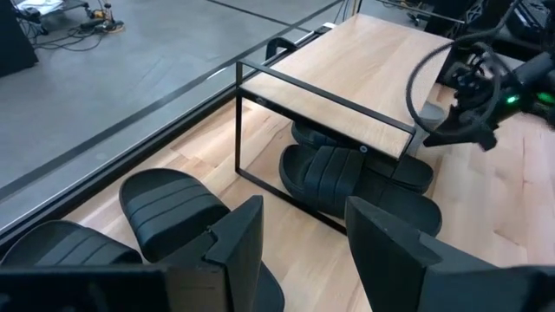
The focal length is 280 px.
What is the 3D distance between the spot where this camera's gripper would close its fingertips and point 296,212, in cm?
28.4

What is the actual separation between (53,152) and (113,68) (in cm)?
96.1

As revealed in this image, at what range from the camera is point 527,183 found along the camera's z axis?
45.1 centimetres

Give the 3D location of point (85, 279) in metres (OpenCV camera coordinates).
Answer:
(-0.024, 0.015, 0.034)

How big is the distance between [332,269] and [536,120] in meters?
0.604

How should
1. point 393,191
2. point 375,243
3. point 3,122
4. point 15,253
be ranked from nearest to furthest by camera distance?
point 375,243 < point 15,253 < point 393,191 < point 3,122

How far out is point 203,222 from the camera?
317 mm

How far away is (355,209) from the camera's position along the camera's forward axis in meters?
0.093

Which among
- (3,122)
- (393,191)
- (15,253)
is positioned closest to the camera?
(15,253)

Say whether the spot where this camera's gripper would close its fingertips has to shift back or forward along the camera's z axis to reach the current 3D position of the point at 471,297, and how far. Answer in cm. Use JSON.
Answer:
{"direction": "back", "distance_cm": 6.4}

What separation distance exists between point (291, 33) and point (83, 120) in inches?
88.86

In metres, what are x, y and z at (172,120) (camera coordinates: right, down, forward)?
(-0.187, -0.066, 0.486)

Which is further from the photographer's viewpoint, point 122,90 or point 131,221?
point 122,90

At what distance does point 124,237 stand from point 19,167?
164.4cm

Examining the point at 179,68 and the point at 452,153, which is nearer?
the point at 452,153

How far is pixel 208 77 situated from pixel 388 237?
2364 millimetres

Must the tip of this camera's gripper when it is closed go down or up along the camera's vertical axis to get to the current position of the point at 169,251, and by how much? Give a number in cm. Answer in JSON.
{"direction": "down", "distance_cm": 7.9}

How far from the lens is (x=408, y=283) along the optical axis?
64 millimetres

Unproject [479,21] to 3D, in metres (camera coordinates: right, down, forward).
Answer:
(0.424, -0.294, 0.591)

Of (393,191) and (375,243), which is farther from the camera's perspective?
(393,191)

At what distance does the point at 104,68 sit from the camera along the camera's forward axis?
2.230 m

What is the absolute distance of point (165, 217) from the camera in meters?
0.306

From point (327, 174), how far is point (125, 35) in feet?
9.867

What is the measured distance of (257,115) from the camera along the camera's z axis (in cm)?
54.1

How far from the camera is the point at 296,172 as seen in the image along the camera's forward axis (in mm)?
415

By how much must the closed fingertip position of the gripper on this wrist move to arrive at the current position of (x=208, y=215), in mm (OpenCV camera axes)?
(-92, 45, 210)

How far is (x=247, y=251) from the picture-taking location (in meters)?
0.075
